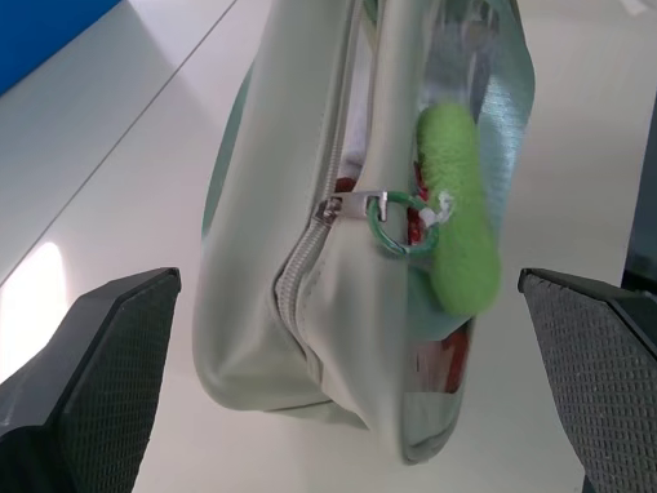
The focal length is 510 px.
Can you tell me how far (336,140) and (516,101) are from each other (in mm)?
85

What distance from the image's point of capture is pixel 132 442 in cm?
7.5

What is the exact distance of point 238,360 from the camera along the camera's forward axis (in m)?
0.160

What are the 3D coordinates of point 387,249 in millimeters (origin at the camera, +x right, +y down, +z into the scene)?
(14, 1, 123)

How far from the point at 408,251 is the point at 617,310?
0.053 meters

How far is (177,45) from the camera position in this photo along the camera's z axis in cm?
49.1

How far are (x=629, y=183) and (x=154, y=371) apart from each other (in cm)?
36.5

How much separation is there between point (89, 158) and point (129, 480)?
39.8 centimetres

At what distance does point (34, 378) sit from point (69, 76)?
1.657 ft

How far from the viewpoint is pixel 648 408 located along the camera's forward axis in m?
0.068

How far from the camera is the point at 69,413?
59 millimetres

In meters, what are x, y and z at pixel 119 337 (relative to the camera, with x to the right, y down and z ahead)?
(-0.030, 0.013, 0.071)

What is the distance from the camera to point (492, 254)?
15.2 cm

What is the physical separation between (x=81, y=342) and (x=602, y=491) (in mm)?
79

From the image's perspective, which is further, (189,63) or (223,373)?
(189,63)

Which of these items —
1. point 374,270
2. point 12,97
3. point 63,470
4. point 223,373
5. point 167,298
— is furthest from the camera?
point 12,97

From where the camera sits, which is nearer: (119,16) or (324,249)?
(324,249)

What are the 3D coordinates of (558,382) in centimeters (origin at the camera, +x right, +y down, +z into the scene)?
(4.0, 2.4, 9.1)

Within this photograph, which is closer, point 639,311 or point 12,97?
point 639,311

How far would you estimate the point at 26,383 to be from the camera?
0.061 m

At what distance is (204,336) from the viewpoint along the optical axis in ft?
0.533

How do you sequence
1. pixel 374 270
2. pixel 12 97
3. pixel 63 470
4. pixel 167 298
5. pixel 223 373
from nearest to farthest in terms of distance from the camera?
pixel 63 470, pixel 167 298, pixel 374 270, pixel 223 373, pixel 12 97

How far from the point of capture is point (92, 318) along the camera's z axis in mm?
72
